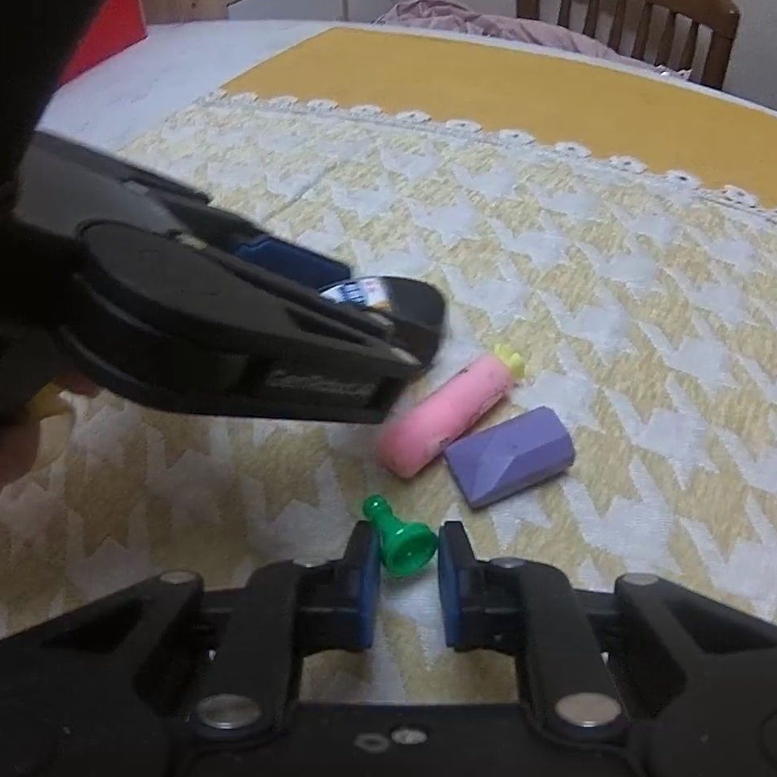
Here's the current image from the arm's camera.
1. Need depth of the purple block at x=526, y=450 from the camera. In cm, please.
About 19 centimetres from the camera.
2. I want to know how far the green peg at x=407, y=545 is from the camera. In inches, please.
I'd say 6 inches.
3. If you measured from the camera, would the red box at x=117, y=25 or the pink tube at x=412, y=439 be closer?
The pink tube.
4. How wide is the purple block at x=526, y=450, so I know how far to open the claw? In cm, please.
Just about 2 centimetres.
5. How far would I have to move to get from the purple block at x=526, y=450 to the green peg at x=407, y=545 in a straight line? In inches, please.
Best guess: 2 inches.
